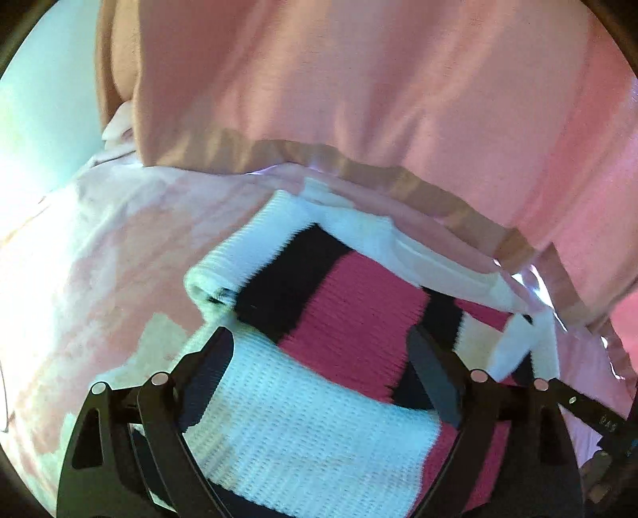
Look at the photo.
The distance between the lens and the spot at pixel (142, 311) is 0.174 m.
The spot at pixel (379, 382) is at a depth of 0.179 m.
The spot at pixel (444, 254) has a depth from the camera of 0.304 m.
The depth at the spot at pixel (419, 448) is 0.144 m.
distance from the spot at pixel (379, 382) to the spot at pixel (288, 175) is roughly 0.287 m
